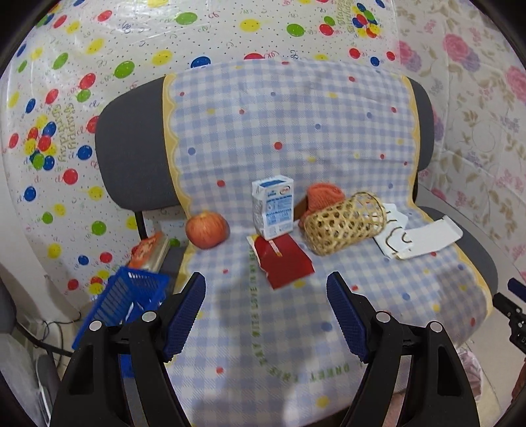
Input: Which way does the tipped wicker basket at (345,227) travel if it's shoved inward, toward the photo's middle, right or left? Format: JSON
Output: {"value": "left"}
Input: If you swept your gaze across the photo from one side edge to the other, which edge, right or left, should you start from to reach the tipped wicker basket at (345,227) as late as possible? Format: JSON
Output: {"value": "left"}
